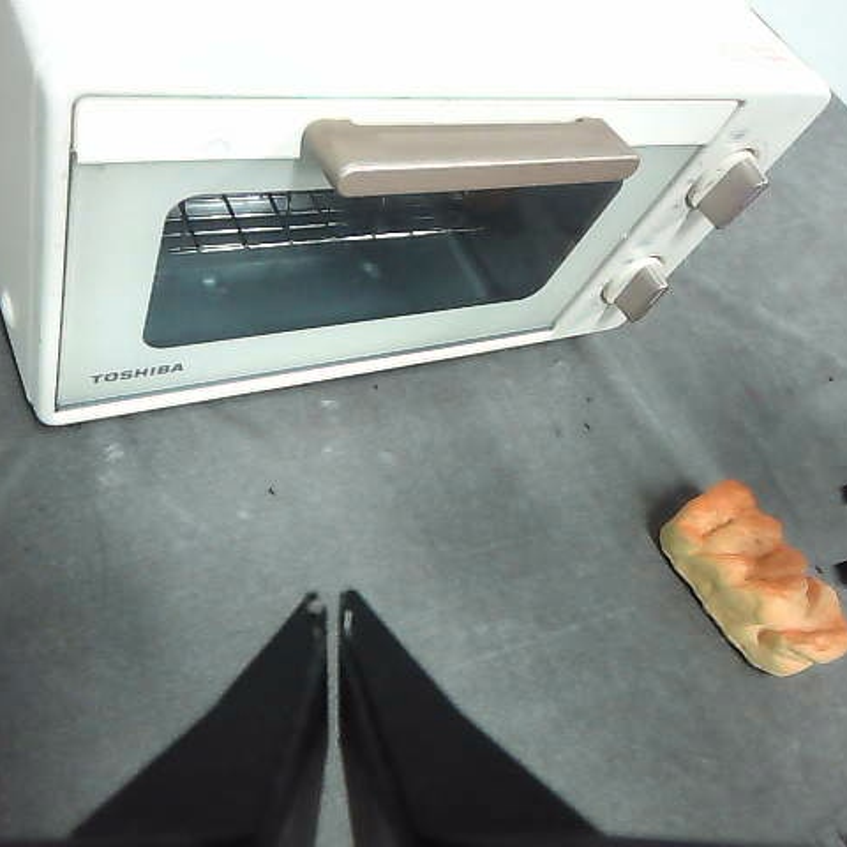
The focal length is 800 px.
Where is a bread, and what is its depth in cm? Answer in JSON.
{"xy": [782, 616], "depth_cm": 40.5}
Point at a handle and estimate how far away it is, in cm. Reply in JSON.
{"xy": [459, 157], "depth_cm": 27.3}
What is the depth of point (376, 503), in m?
0.419
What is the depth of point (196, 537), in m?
0.378
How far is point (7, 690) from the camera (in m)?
0.317
